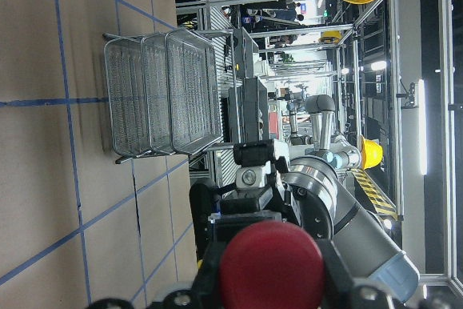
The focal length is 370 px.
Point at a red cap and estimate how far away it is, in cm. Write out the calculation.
Position in the image: (271, 273)
Endpoints: (220, 270), (323, 270)
Span in the image = 323 − 220 = 103 px
Real span ≈ 3.2 cm
Distance from the camera = focal length × real span / span in the image = 370 × 3.2 / 103 = 11.5 cm
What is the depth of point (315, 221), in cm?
26.2
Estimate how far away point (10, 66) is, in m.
0.534
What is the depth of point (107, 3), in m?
0.831
